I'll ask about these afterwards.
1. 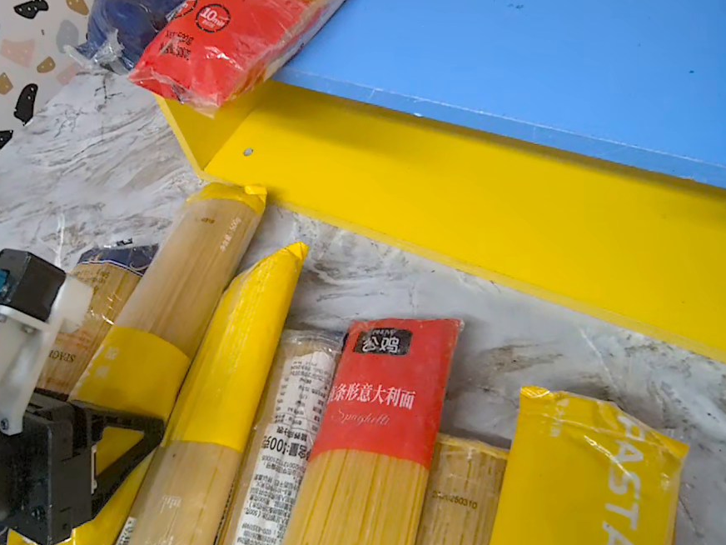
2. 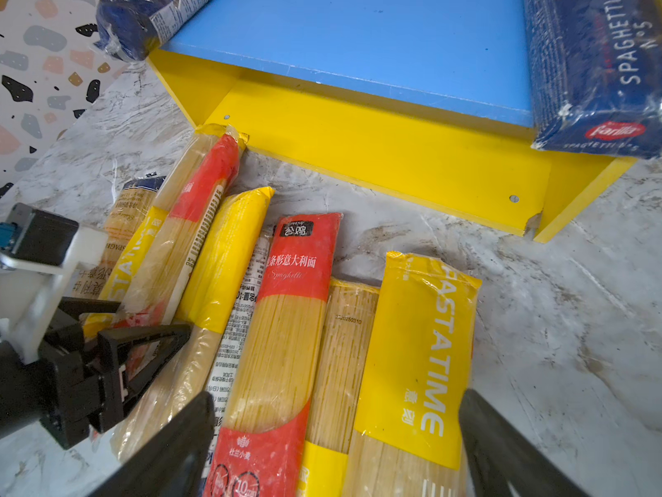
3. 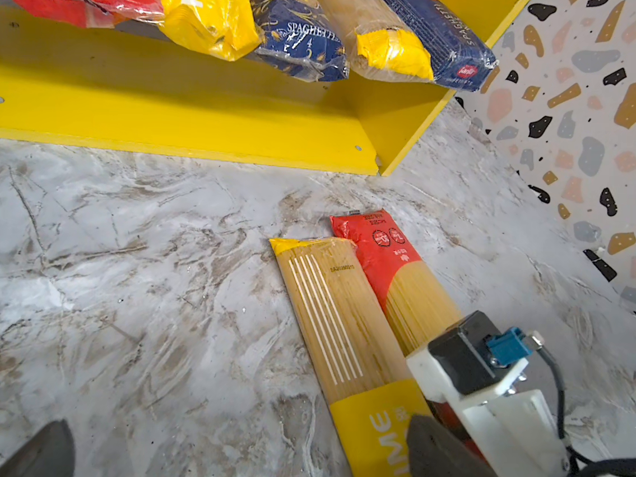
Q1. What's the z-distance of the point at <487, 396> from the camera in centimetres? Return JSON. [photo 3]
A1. {"value_cm": 22.5}

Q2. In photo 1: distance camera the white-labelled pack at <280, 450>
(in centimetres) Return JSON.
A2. {"value_cm": 34.1}

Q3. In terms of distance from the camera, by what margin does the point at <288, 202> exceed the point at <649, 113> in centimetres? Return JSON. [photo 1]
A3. {"value_cm": 20.9}

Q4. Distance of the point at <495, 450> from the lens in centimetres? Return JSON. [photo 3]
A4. {"value_cm": 22.8}

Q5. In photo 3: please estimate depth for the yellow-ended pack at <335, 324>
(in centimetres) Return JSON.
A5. {"value_cm": 33.6}

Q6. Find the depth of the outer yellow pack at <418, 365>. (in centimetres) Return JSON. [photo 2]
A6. {"value_cm": 21.8}

